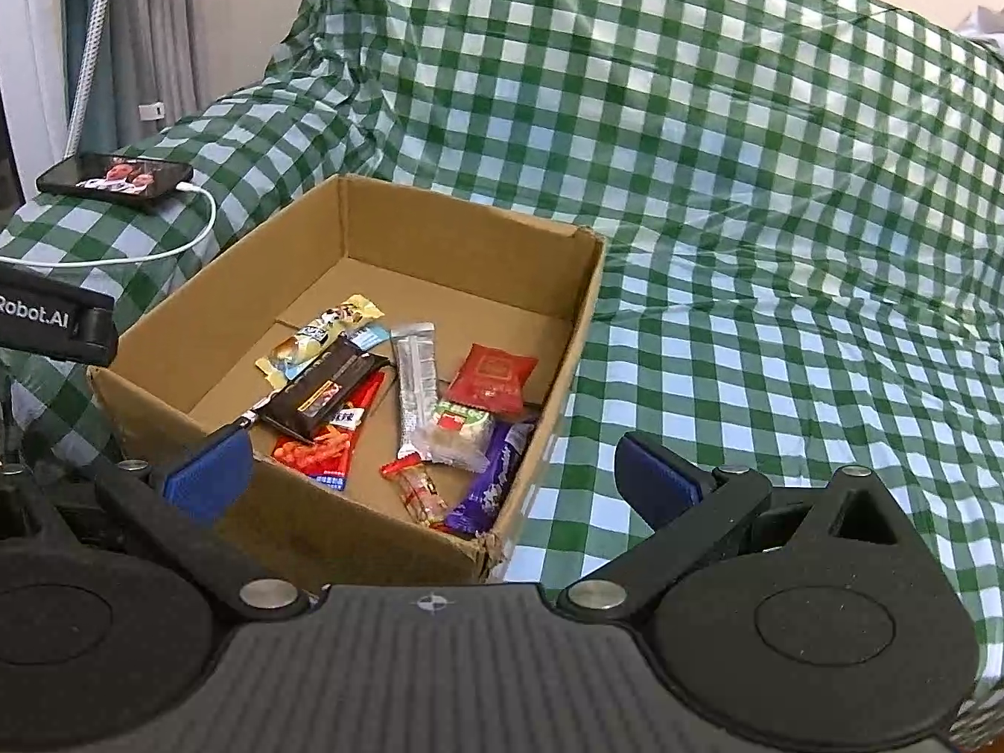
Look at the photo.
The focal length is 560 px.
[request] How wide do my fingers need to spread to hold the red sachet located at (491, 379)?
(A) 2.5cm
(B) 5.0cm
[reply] B
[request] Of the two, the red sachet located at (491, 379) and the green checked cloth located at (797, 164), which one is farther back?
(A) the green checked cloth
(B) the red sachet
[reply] A
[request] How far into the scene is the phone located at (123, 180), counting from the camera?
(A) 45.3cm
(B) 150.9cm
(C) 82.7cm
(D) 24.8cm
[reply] A
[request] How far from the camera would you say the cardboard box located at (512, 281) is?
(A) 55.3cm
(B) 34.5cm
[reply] A
